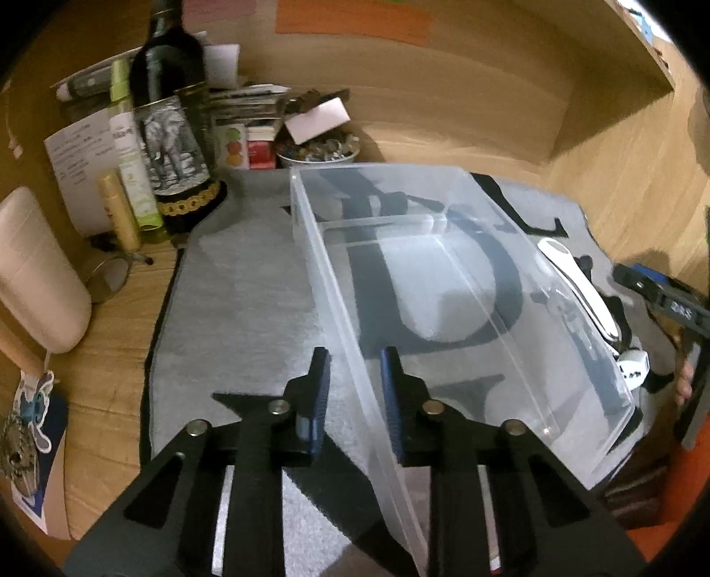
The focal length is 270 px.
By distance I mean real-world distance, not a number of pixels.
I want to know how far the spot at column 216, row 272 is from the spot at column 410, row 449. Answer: 0.211 metres
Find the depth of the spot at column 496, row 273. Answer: 0.218 metres
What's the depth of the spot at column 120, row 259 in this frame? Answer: 0.231 metres
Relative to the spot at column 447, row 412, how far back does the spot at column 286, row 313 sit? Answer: 0.128 metres
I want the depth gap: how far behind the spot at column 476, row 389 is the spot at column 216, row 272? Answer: 0.042 metres
